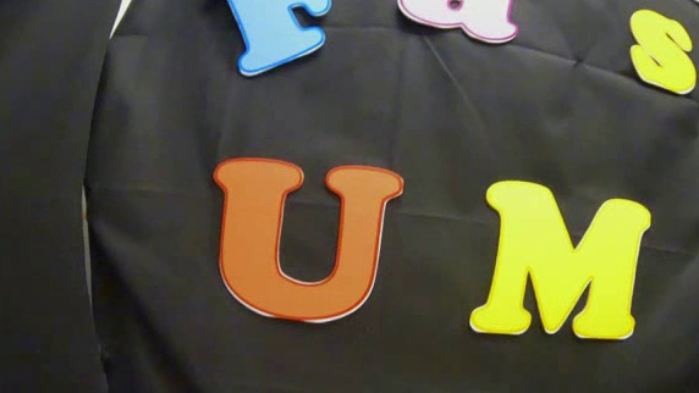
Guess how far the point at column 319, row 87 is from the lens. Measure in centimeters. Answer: About 66.3 centimeters
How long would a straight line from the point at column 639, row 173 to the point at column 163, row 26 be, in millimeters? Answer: About 966 millimeters
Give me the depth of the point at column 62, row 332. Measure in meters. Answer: About 0.522 meters
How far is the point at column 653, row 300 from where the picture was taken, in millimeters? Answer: About 531 millimeters
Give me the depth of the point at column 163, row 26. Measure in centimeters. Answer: About 67.5 centimeters
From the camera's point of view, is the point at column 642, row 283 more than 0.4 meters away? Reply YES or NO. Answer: YES
